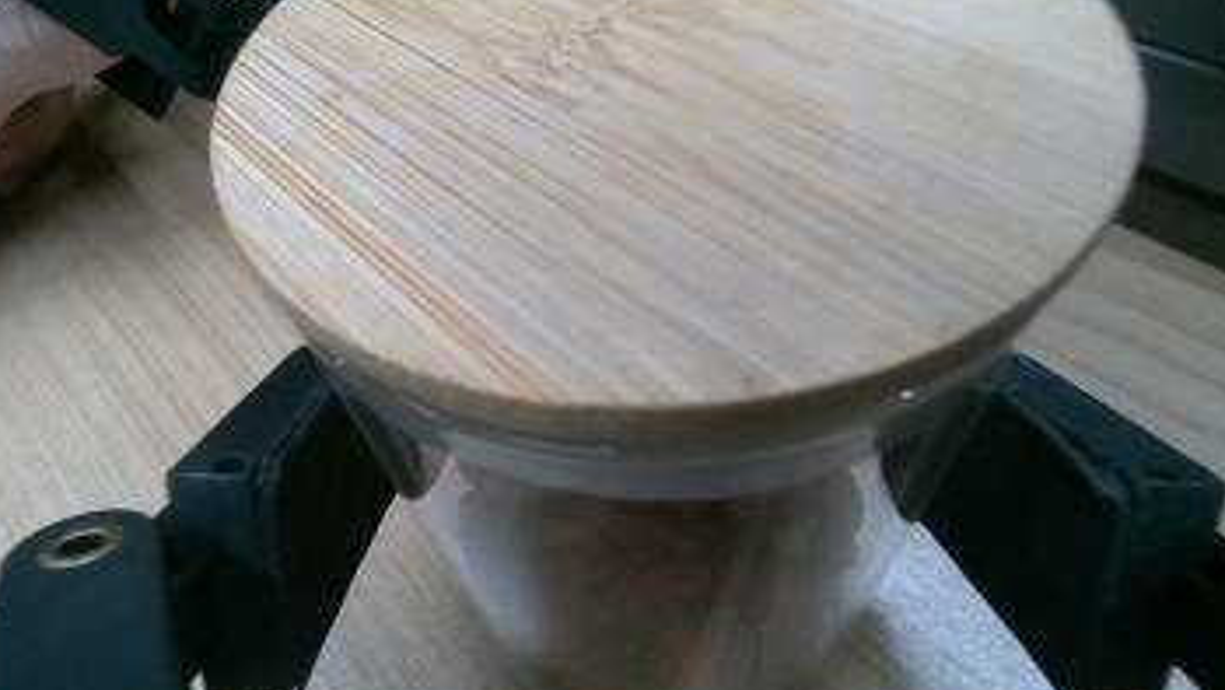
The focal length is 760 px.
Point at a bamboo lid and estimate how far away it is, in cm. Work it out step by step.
Pixel: (680, 148)
Edges: (218, 201), (1118, 201)
Apparent size = 1118 - 218 = 900 px
Real size ~ 6.1 cm
Depth = focal length * real size / apparent size = 760 * 6.1 / 900 = 5.2 cm
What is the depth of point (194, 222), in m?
0.18
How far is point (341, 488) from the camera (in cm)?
7.9
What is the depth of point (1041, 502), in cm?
7.1
